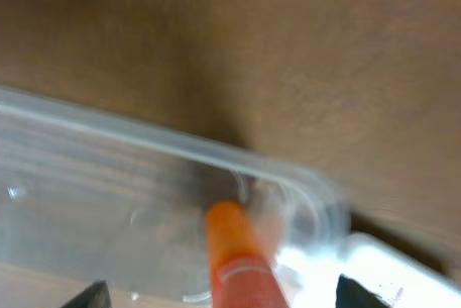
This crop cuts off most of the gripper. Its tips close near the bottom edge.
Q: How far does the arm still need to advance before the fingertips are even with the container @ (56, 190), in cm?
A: Approx. 11.6 cm
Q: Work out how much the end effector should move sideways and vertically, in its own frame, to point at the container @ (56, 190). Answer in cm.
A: Left by 9.9 cm, down by 2.2 cm
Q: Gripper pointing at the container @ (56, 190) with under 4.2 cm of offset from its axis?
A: No
